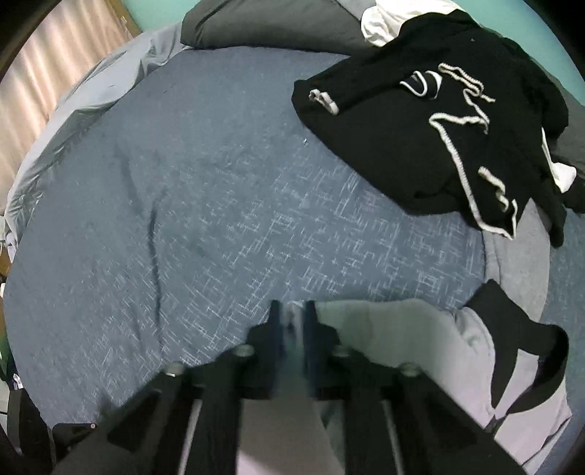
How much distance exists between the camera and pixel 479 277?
158 mm

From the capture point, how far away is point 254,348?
84 mm

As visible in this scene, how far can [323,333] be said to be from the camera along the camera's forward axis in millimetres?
93

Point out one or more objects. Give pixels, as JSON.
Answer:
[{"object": "white cloth", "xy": [384, 22]}]

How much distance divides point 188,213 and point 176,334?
12.6 centimetres

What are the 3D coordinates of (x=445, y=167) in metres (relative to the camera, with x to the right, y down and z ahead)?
(0.134, -0.073, 0.154)

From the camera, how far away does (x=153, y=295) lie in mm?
190

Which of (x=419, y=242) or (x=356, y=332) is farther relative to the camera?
(x=419, y=242)

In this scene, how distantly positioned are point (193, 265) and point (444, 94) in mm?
301

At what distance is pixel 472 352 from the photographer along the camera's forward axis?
4.13 inches

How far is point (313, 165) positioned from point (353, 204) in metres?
0.06

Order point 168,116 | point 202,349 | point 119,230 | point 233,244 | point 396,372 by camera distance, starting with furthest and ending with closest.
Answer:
point 168,116, point 119,230, point 233,244, point 202,349, point 396,372

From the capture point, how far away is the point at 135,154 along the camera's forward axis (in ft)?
0.96

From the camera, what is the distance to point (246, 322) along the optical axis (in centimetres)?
17.3

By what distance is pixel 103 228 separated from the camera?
239 mm

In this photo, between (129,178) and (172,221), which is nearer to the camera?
(172,221)

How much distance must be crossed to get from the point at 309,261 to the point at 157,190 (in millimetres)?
214

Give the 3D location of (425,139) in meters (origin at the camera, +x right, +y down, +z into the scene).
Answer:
(0.119, -0.100, 0.157)
